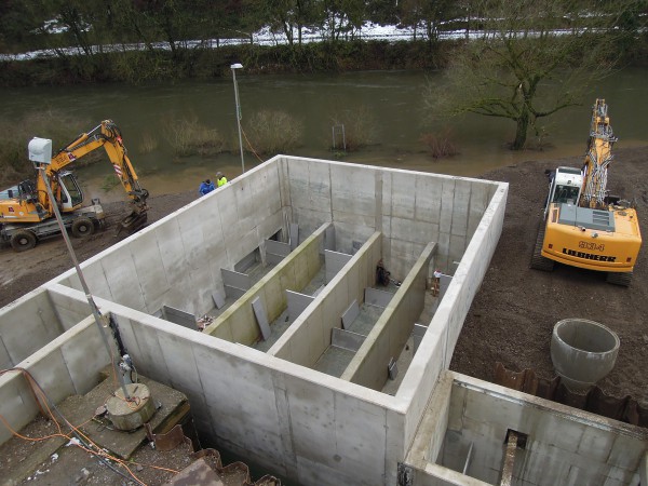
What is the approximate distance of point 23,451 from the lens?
5973mm

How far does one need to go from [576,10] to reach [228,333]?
17491mm

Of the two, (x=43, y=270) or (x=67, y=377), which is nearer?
(x=67, y=377)

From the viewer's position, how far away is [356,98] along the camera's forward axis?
2938 cm

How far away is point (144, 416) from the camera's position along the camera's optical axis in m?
6.15

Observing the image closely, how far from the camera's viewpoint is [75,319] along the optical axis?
7984 mm

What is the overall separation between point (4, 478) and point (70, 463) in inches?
27.5

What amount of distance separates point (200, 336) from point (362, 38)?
35411 millimetres

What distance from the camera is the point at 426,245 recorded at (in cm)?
1266

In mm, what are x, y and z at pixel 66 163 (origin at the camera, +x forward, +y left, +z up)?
(13383, 7129, 2197)

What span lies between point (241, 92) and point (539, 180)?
2237 centimetres

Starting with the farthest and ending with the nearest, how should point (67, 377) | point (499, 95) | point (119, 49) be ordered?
point (119, 49), point (499, 95), point (67, 377)

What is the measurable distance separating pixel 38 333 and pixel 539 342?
8.64 m

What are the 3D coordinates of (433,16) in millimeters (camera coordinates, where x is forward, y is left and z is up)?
(33719, -7644, 15778)

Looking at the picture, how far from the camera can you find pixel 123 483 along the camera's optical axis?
5559mm

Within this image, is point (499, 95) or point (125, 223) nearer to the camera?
point (125, 223)

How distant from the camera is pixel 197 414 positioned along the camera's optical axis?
7535 millimetres

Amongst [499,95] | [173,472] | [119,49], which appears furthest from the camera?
[119,49]

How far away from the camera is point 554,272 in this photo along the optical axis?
10328 millimetres

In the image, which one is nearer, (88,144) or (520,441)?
(520,441)

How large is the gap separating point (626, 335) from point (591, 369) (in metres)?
1.74

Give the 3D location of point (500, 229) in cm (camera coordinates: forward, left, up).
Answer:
(1169, -427, 33)

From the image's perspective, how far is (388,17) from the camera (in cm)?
4006
